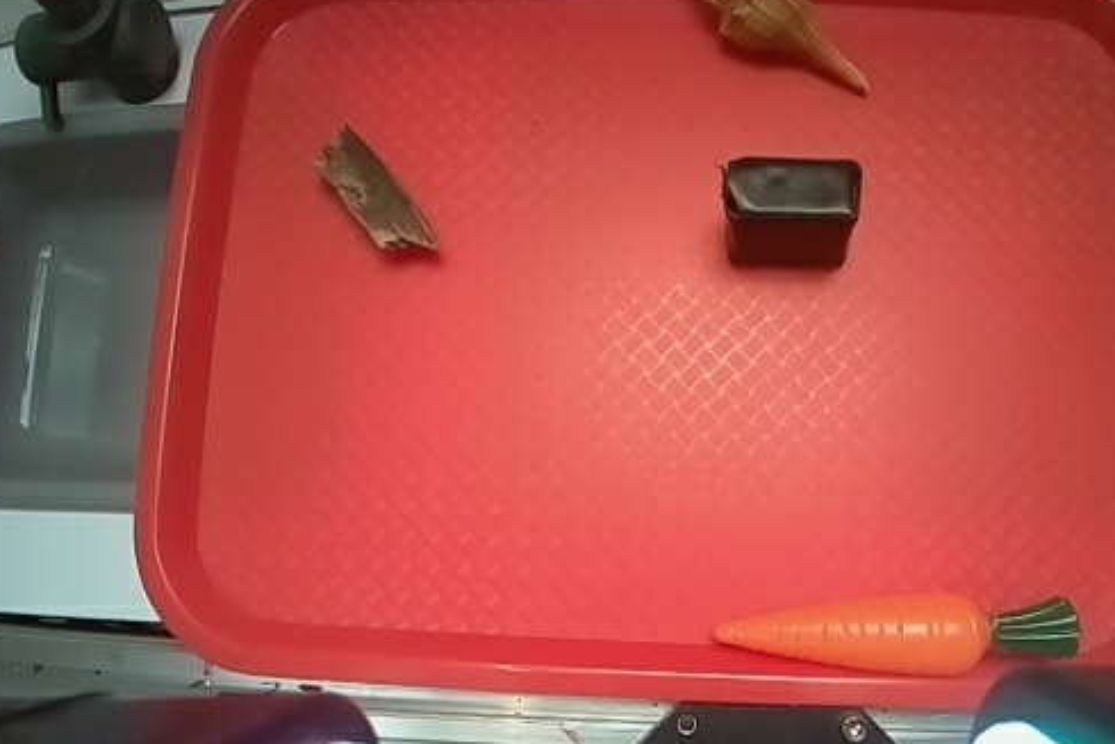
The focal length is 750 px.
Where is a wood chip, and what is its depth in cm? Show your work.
Location: (376, 192)
Edges: (354, 216), (397, 183)
Size in pixels = sqrt((397 - 354)**2 + (216 - 183)**2) = 54 px
Actual size ~ 2.2 cm
Distance = focal length * actual size / size in pixels = 750 * 2.2 / 54 = 30.6 cm
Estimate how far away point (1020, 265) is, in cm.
30.1
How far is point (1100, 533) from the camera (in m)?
0.29
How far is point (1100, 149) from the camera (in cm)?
30.6
